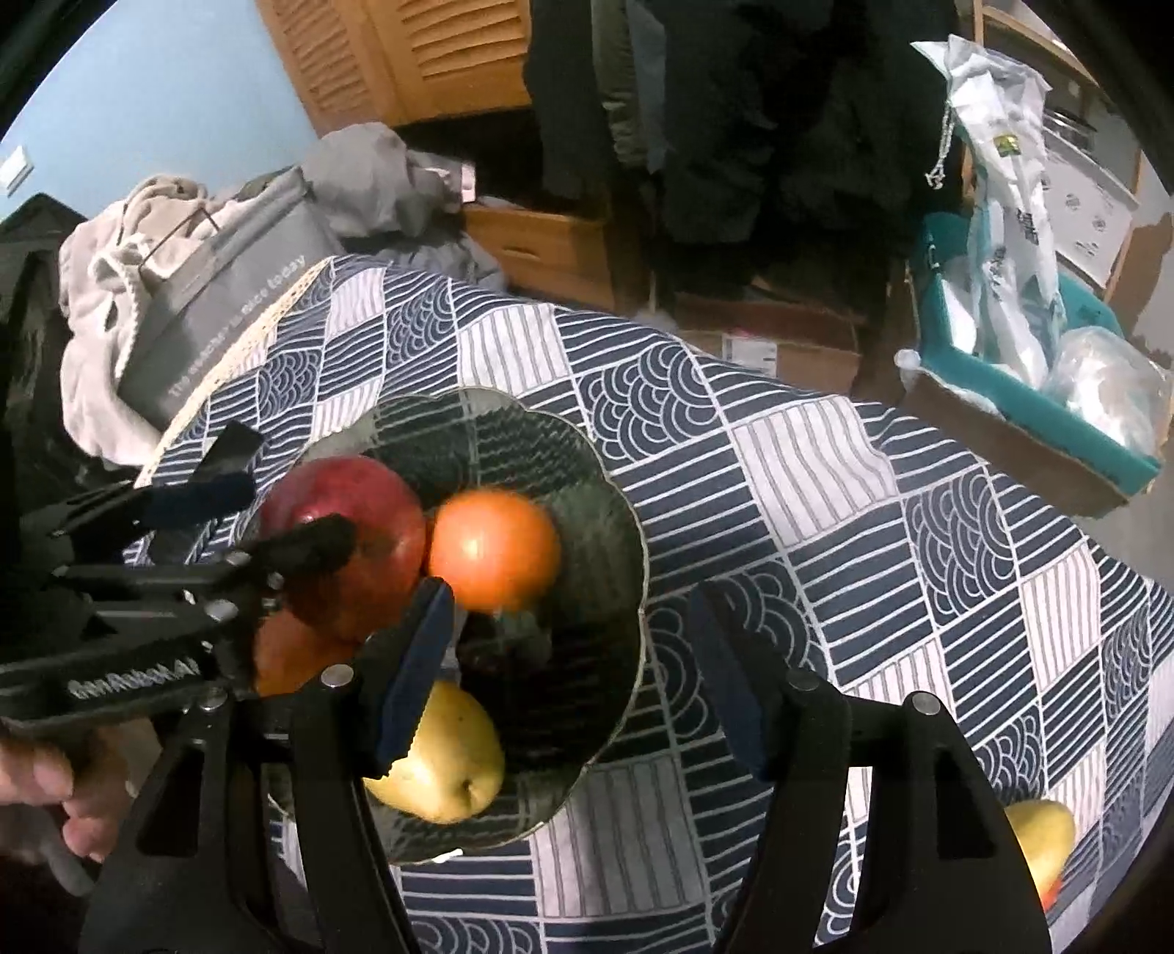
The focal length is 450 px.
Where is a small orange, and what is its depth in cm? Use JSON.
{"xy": [495, 544], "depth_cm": 18.0}
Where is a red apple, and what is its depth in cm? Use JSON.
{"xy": [365, 597], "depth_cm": 15.4}
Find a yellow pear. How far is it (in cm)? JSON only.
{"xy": [450, 773], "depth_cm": 13.1}
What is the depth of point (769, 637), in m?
0.172
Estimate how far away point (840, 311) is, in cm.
54.1
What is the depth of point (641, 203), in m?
0.490
